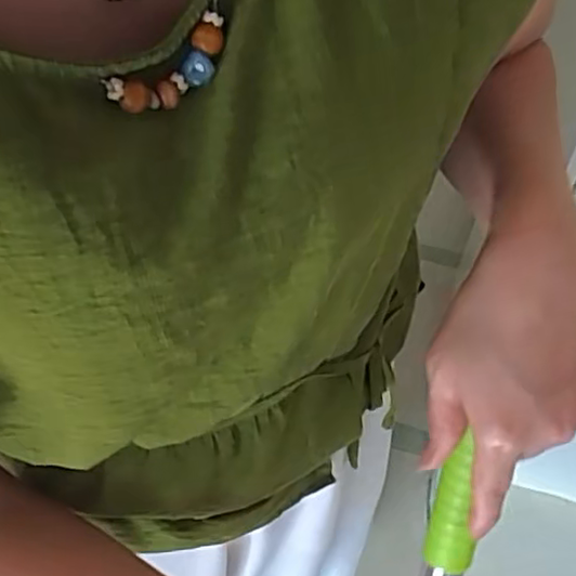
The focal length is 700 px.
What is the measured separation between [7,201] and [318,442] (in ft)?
0.900

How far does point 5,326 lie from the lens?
0.782 ft

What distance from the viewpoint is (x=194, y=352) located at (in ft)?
0.881

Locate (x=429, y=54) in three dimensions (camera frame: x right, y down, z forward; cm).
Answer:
(5.0, -8.2, 25.7)

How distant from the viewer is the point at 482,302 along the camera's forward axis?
0.330 meters

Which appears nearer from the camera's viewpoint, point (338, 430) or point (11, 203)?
point (11, 203)

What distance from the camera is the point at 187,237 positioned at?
0.755 feet

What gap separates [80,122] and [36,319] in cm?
6.6

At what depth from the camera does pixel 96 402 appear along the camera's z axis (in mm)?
270

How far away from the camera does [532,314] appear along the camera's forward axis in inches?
12.54

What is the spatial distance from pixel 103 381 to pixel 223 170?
92 mm

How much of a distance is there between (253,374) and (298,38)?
5.70 inches

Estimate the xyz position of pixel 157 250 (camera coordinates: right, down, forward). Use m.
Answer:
(-0.042, -0.012, 0.227)

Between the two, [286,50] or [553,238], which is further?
[553,238]

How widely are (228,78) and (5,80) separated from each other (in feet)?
0.223

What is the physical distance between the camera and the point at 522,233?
0.327 meters

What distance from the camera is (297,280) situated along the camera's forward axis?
27.8 centimetres

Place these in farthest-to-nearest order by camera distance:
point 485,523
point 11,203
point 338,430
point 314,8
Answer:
point 338,430 > point 485,523 > point 314,8 > point 11,203

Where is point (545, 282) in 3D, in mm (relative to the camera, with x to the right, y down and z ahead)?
(114, -2, 320)

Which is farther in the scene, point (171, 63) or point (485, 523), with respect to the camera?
point (485, 523)

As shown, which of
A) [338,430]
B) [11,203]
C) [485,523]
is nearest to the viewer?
[11,203]

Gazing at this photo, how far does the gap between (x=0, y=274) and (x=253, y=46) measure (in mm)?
108

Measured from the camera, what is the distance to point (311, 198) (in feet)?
0.823
